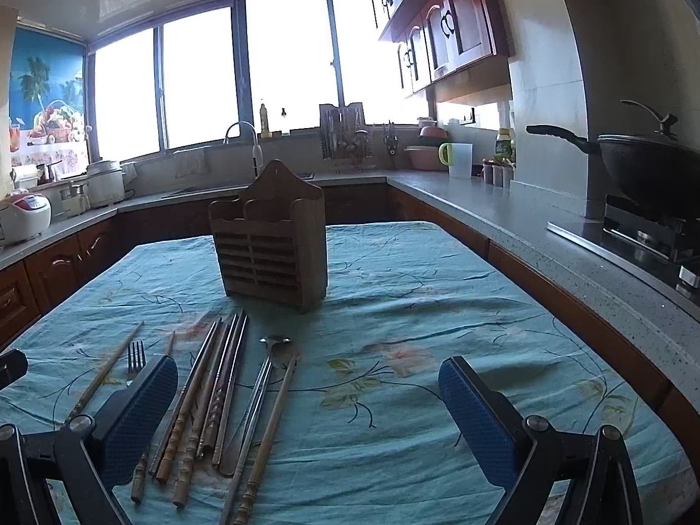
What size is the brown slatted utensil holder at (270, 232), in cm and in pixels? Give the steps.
Physical span ≈ 18.5 cm
Opposite edges: (264, 167), (271, 299)
Span in the image = √((271 − 264)² + (299 − 167)²) = 132 px
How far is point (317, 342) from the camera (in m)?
0.326
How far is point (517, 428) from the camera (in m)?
0.057
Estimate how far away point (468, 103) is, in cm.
141.8
